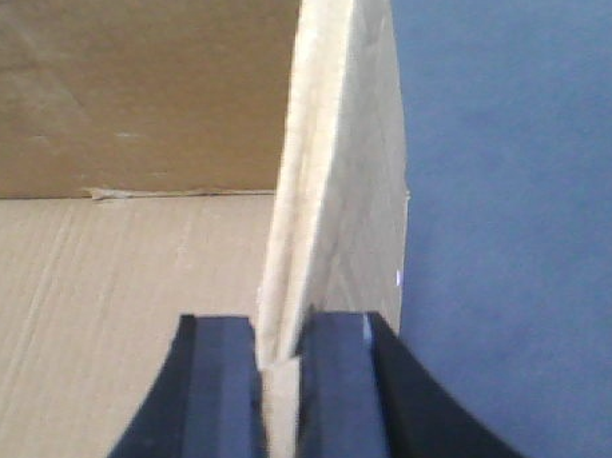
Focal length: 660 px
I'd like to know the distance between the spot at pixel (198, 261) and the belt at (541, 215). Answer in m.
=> Somewhere around 0.359 m.
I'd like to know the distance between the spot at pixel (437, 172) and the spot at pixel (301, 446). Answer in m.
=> Somewhere around 0.534 m.
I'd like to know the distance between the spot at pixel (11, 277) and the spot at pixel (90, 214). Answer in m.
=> Somewhere around 0.057 m.
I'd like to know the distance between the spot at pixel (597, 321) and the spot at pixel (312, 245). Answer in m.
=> Somewhere around 0.471 m.
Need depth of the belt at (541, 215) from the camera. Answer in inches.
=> Looks like 23.4 in.
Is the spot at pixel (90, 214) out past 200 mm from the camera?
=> yes
